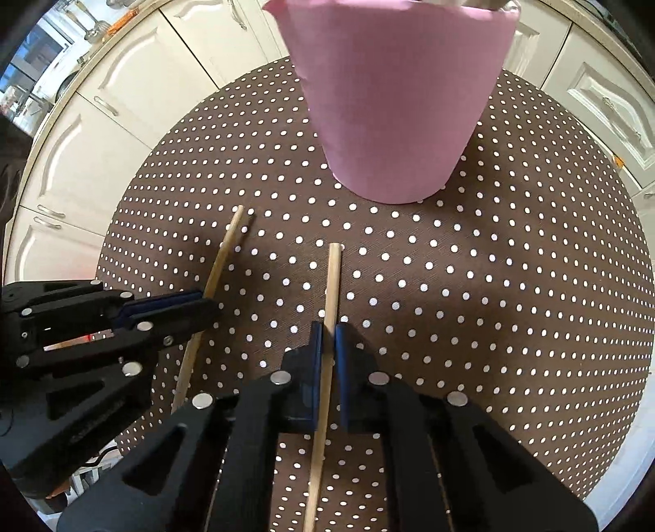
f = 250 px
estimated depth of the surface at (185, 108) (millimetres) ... 813
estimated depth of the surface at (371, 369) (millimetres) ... 87
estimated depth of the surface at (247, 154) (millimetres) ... 148
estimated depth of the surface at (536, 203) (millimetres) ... 111
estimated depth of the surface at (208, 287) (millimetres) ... 134
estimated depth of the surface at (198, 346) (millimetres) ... 132
